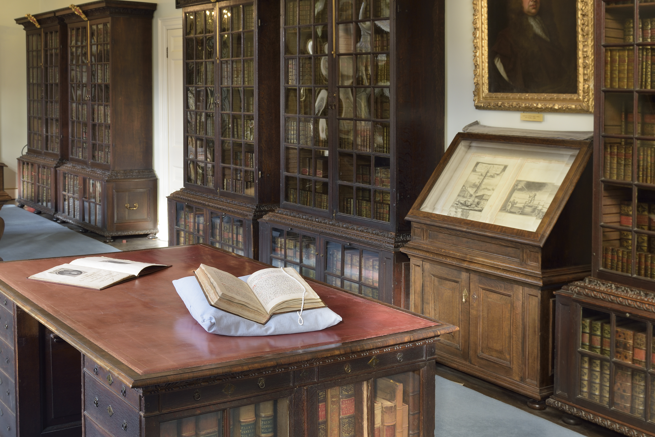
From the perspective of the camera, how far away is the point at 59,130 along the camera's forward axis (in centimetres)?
1199

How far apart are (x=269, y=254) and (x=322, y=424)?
4336 millimetres

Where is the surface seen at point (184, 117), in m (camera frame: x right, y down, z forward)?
(-1.42, -0.99, 8.76)

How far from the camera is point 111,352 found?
275 cm

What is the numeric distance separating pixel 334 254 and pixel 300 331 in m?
3.57

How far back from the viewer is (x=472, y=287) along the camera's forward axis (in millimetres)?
5383

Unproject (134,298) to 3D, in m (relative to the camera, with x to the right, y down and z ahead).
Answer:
(-0.78, 0.32, 3.53)

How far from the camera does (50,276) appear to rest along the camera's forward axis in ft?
12.7

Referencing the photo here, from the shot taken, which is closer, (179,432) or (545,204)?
(179,432)

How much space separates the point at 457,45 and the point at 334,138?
1.08 metres

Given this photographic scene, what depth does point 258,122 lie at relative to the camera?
7.53 meters

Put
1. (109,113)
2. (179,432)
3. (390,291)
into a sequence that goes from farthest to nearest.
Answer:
(109,113), (390,291), (179,432)

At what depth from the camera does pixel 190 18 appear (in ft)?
27.9

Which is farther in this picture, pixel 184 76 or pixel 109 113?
pixel 109 113

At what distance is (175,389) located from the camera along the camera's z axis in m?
2.65

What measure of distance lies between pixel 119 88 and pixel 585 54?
6487 mm

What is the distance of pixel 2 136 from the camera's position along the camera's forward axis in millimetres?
13718

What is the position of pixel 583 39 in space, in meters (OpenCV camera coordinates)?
(1.51, -1.05, 5.46)

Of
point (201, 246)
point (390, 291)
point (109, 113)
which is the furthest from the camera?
point (109, 113)

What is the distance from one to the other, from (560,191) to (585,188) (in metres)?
0.29

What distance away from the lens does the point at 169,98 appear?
10.4 meters

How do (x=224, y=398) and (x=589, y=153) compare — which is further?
(x=589, y=153)

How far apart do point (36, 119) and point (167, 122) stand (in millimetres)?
3506
